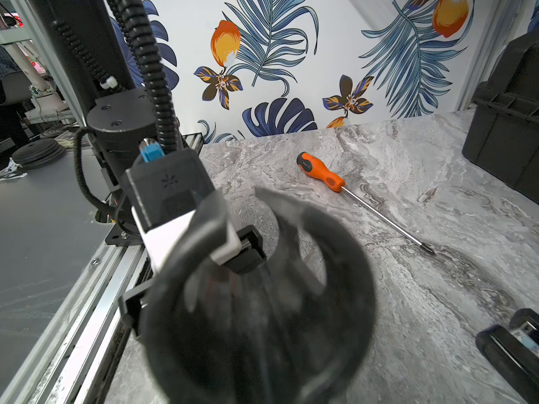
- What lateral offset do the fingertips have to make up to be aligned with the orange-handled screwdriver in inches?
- 4.3 inches right
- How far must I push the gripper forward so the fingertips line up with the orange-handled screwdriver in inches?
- about 13.7 inches
